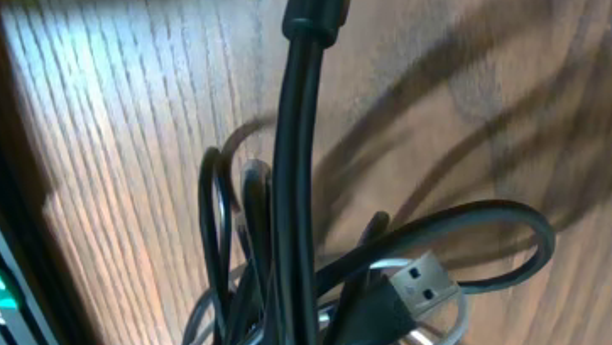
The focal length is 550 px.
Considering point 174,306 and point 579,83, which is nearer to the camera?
point 579,83

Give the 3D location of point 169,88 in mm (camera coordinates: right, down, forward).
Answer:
(-49, -30, 197)

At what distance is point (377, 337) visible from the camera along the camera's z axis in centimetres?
14.8

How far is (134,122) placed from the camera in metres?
0.208

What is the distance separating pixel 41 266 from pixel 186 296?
7.0cm

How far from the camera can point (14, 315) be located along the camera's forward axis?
25.7cm

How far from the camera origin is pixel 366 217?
209 mm

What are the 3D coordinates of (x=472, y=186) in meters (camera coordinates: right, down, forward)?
(0.058, 0.005, 0.193)

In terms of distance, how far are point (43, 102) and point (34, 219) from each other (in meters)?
0.064

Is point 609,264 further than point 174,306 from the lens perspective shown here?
No

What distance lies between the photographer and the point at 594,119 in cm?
17.2

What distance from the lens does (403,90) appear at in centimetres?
18.0

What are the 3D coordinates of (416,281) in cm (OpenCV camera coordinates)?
(3.1, 3.0, 15.1)

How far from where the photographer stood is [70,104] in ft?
0.687

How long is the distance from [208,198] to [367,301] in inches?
3.21

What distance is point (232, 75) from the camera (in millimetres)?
189

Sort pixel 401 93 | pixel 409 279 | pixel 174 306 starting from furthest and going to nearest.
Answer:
1. pixel 174 306
2. pixel 401 93
3. pixel 409 279

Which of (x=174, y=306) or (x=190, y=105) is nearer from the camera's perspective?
(x=190, y=105)

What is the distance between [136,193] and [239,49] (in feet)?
0.267

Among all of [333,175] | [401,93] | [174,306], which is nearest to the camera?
[401,93]

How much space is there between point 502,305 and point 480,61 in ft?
0.335

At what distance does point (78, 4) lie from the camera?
0.187 meters

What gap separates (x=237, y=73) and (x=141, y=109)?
0.042 metres
